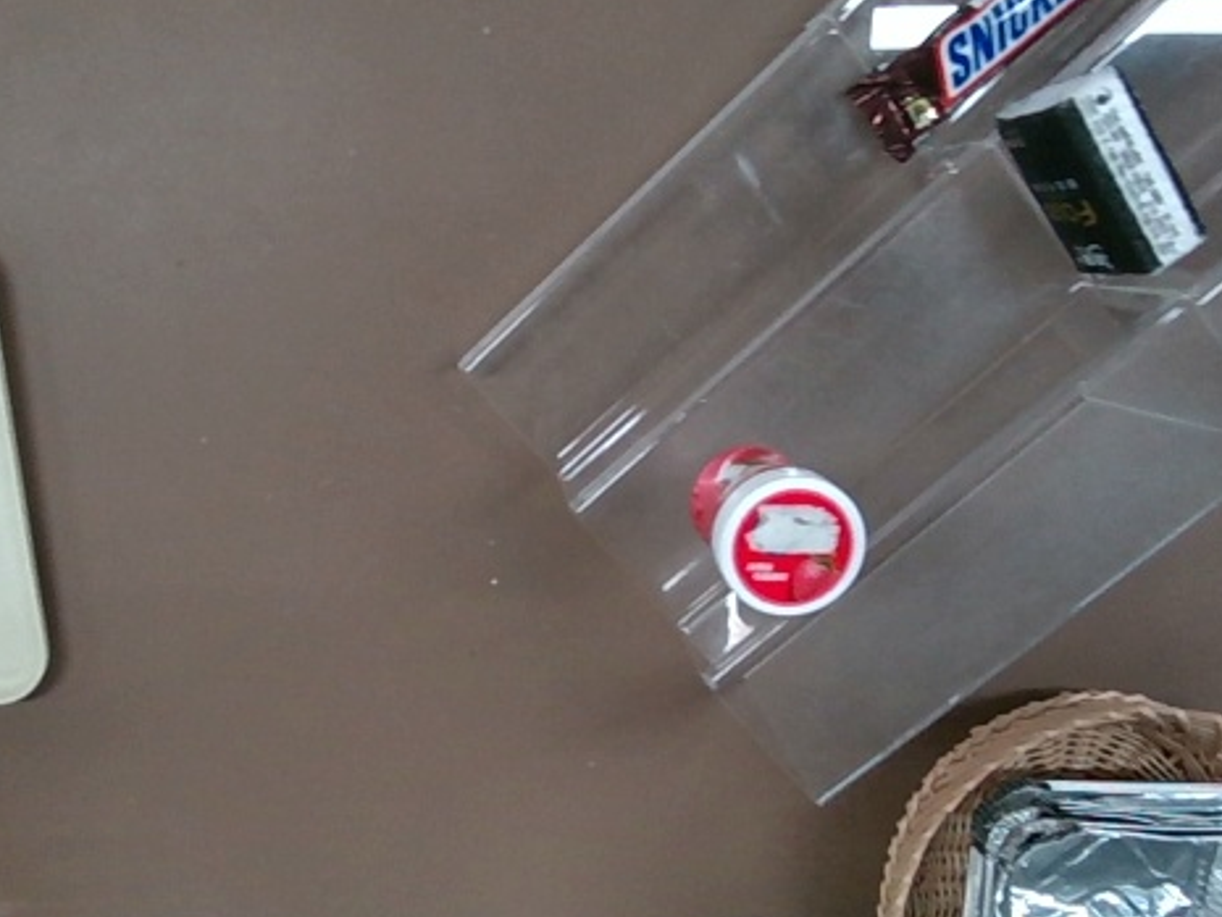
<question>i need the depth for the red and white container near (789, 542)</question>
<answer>376 mm</answer>
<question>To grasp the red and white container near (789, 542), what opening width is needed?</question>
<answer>53 mm</answer>
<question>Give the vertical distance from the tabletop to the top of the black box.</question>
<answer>143 mm</answer>
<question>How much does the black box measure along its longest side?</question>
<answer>78 mm</answer>
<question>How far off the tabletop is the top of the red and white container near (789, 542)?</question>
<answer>171 mm</answer>
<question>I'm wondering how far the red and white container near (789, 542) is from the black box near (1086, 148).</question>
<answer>178 mm</answer>
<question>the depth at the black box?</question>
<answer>364 mm</answer>
